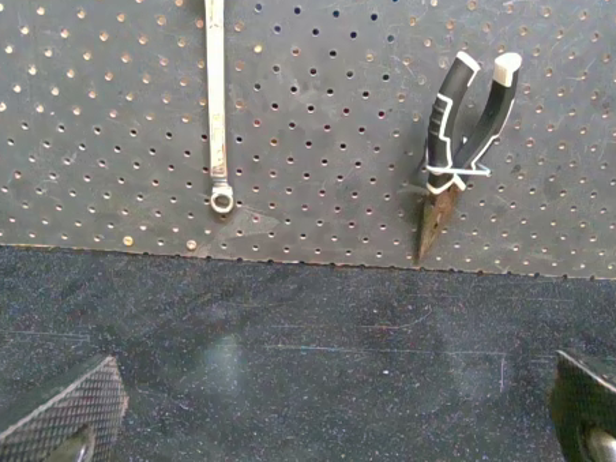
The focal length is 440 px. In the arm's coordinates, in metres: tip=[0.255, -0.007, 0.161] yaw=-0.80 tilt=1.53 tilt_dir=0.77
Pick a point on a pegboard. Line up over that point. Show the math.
Pegboard: pixel (53, 150)
Spot straight below the gripper: below the picture
Offset right in the picture ≈ -0.218 m
Offset up in the picture ≈ 0.237 m
Picture right, in the arm's axes = (cos(yaw), sin(yaw)) = (cos(-0.80), sin(-0.80)) = (0.697, -0.717)
Picture up, in the arm's axes = (-sin(yaw), cos(yaw)) = (0.717, 0.697)
Move = offset right · picture right + offset up · picture up = -0.218 · (0.697, -0.717) + 0.237 · (0.717, 0.697) = (0.018, 0.321) m
Target = tip + move = (0.255, -0.007) + (0.018, 0.321) = (0.273, 0.314) m
Length of the move = √(0.018² + 0.321²) = 0.322 m
Lined up before moving (within 0.02 m)? 0.322 ≥ 0.02, so no
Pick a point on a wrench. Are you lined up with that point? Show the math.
Wrench: pixel (226, 191)
Spot straight below the gripper: below the picture
Offset right in the picture ≈ -0.085 m
Offset up in the picture ≈ 0.240 m
Picture right, in the arm's axes = (cos(yaw), sin(yaw)) = (cos(-0.80), sin(-0.80)) = (0.697, -0.717)
Picture up, in the arm's axes = (-sin(yaw), cos(yaw)) = (0.717, 0.697)
Move = offset right · picture right + offset up · picture up = -0.085 · (0.697, -0.717) + 0.240 · (0.717, 0.697) = (0.113, 0.228) m
Target = tip + move = (0.255, -0.007) + (0.113, 0.228) = (0.368, 0.221) m
Length of the move = √(0.113² + 0.228²) = 0.254 m
Lined up (within 0.02 m)? 0.254 ≥ 0.02, so no
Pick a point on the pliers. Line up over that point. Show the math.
Pliers: pixel (450, 154)
Spot straight below the gripper: below the picture
Offset right in the picture ≈ 0.076 m
Offset up in the picture ≈ 0.229 m
Picture right, in the arm's axes = (cos(yaw), sin(yaw)) = (cos(-0.80), sin(-0.80)) = (0.697, -0.717)
Picture up, in the arm's axes = (-sin(yaw), cos(yaw)) = (0.717, 0.697)
Move = offset right · picture right + offset up · picture up = 0.076 · (0.697, -0.717) + 0.229 · (0.717, 0.697) = (0.217, 0.105) m
Target = tip + move = (0.255, -0.007) + (0.217, 0.105) = (0.472, 0.098) m
Length of the move = √(0.217² + 0.105²) = 0.241 m
Lined up before moving (within 0.02 m)? 0.241 ≥ 0.02, so no
